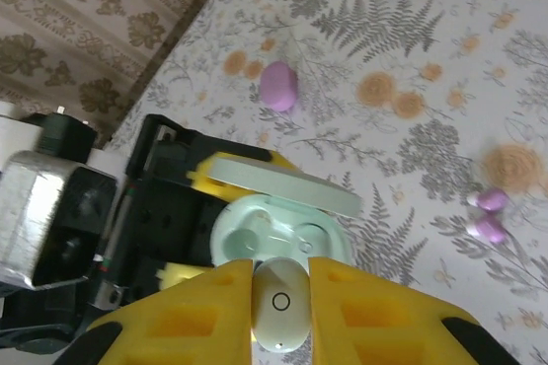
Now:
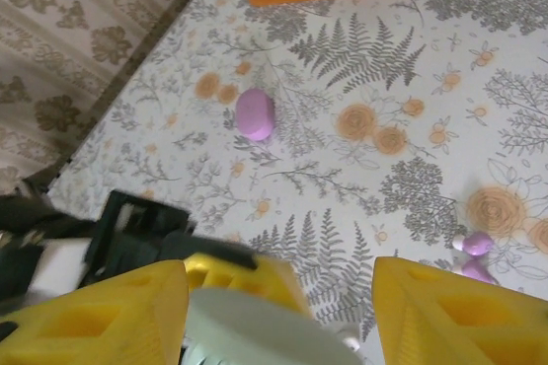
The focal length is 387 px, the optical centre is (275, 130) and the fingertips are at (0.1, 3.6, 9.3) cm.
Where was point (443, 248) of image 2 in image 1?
[459, 205]
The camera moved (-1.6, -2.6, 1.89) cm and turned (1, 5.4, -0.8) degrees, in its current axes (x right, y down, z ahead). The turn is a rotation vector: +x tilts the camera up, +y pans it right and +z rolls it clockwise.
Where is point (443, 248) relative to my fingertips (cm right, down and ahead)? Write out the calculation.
Same point in image 1: (459, 205)
Lens distortion: small
Without the rotation = (459, 205) rotated by (-1, -5.4, 0.8) degrees = (416, 211)
Parallax in y = 211 - 248 = -37 px
Pixels from centre = 211 - 130 = 81 px
Depth = (focal length * move down - pixels from centre * move ahead) / parallax = (387 * (-2.6) - 81 * 1.89) / (-37) = (-1006.2 - 153.09) / (-37) = -1159.29 / (-37) = 31.3 cm
Right of the camera ≈ 13.8 cm
Down from the camera ≈ 9.6 cm
Offset = (right, down, depth) - fingertips = (13.8, 9.6, 31.3) - (0.1, 3.6, 9.3) = (13.7, 6.0, 22.0) cm
Between the fingers? no
